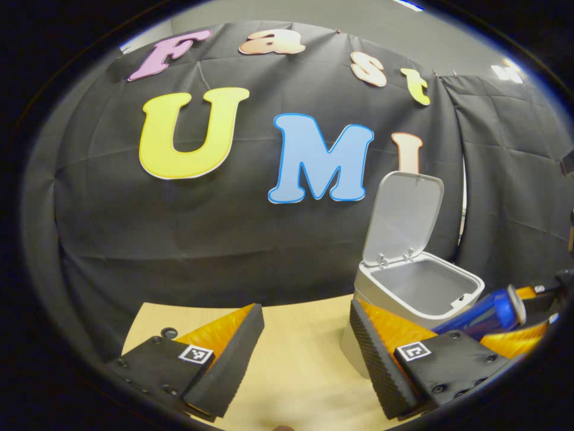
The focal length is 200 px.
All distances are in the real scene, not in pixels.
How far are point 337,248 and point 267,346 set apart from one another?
1.487 ft

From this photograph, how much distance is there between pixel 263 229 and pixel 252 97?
0.493 meters

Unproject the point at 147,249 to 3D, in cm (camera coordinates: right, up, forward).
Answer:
(-46.9, -12.0, 50.5)

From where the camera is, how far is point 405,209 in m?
0.318

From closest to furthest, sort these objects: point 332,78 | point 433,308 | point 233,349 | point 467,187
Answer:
point 233,349 → point 433,308 → point 332,78 → point 467,187

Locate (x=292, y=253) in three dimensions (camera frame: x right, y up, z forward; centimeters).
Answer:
(1.8, -14.5, 63.3)

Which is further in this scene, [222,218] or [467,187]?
[467,187]

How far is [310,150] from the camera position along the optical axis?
58.2cm

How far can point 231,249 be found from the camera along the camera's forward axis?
1.892 ft

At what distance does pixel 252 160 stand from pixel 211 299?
0.551 m

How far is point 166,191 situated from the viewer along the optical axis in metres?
0.496

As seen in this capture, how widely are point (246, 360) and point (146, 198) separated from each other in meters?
0.599

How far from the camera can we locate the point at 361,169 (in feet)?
2.119

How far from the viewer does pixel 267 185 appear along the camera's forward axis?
574 millimetres

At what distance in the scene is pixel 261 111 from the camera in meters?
0.522

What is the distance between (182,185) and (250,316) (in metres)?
0.523

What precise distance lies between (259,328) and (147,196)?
0.576 meters

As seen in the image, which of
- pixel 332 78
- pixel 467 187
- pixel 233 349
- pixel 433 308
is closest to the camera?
pixel 233 349

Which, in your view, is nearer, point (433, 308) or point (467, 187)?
point (433, 308)

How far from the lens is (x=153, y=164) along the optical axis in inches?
18.13

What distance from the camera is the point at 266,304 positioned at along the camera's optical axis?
63.8 cm

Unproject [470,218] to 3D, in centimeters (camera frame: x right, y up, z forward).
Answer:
(94.3, -0.4, 65.3)

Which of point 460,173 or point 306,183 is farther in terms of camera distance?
point 460,173
